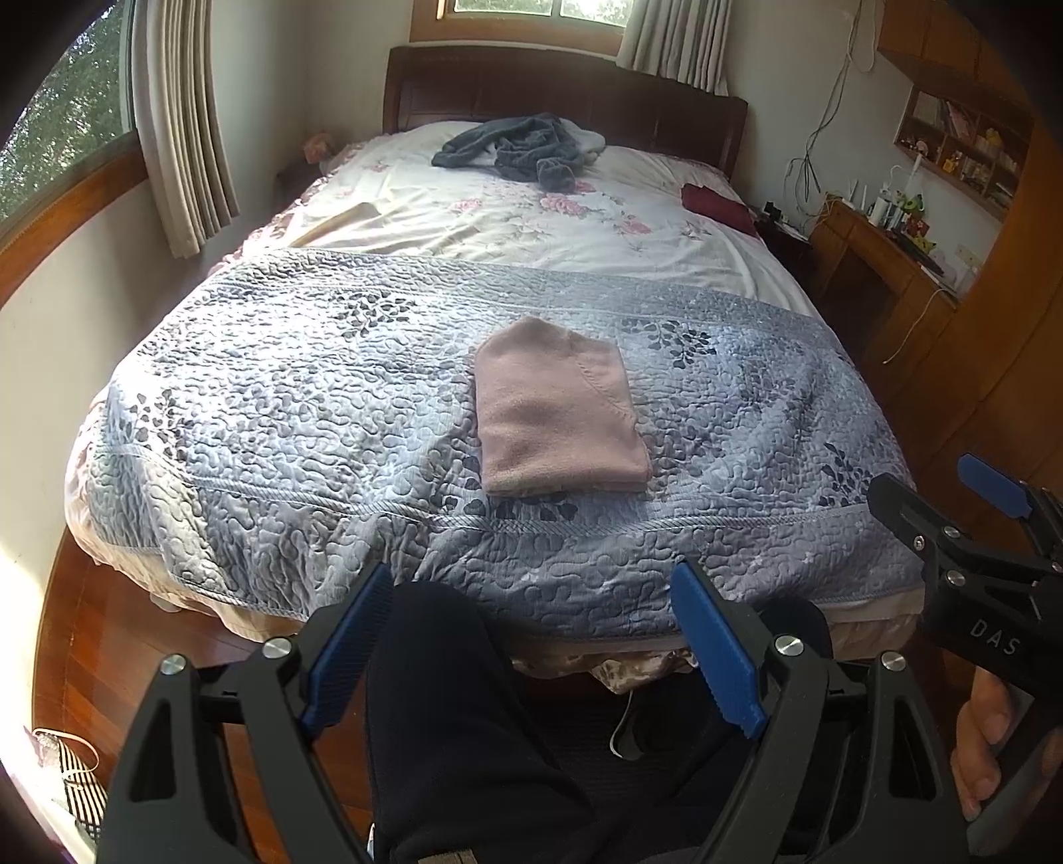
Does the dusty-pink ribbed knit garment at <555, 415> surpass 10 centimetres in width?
Yes
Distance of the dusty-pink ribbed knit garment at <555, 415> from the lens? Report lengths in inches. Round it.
Roughly 21 inches
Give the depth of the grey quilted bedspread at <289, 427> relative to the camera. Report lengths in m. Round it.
Roughly 0.50 metres
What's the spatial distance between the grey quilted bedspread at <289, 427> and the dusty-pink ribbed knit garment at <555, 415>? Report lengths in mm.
Roughly 375 millimetres
